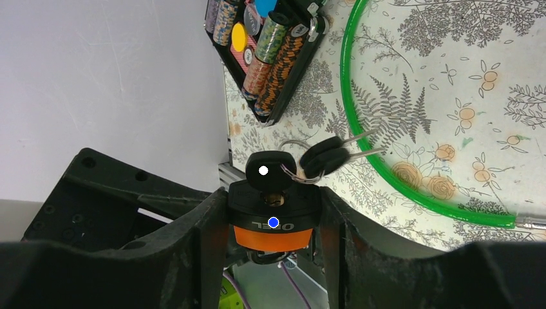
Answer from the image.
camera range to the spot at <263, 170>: 125 millimeters
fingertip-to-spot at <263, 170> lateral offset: 5 millimeters to the left
